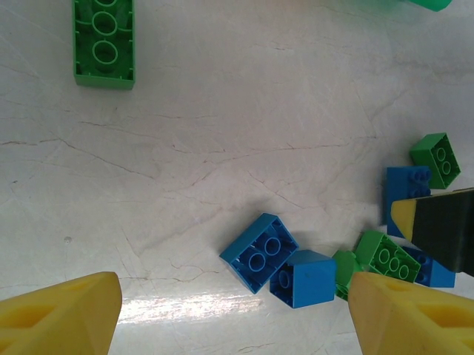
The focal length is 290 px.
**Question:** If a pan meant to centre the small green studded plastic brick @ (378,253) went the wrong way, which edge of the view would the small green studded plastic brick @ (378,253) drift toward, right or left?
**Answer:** right

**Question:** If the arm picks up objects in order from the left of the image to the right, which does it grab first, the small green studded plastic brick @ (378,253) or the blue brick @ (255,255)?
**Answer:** the blue brick

